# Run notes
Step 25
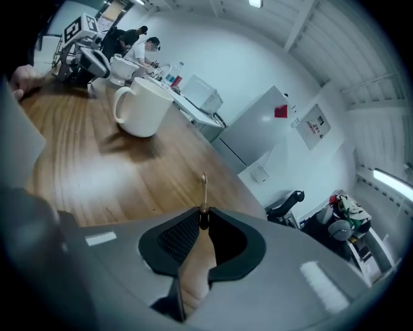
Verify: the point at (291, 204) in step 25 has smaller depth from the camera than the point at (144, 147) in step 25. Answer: No.
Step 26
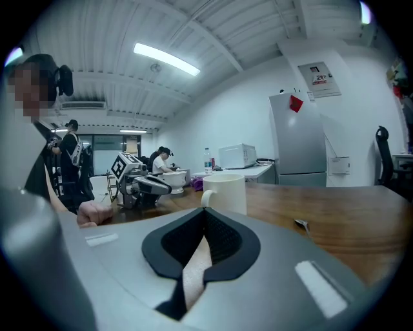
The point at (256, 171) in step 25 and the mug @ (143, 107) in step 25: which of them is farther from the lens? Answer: The point at (256, 171) in step 25.
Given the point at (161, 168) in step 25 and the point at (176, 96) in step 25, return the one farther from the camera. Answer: The point at (176, 96) in step 25.
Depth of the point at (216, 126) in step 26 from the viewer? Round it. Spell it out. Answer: Eighty inches.
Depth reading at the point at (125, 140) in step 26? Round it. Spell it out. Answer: One hundred forty-one inches.
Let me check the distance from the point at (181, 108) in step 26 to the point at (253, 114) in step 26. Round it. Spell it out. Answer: Ninety-four inches.
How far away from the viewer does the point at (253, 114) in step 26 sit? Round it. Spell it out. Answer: Fifty-seven inches.
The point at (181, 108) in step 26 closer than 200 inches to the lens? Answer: Yes.
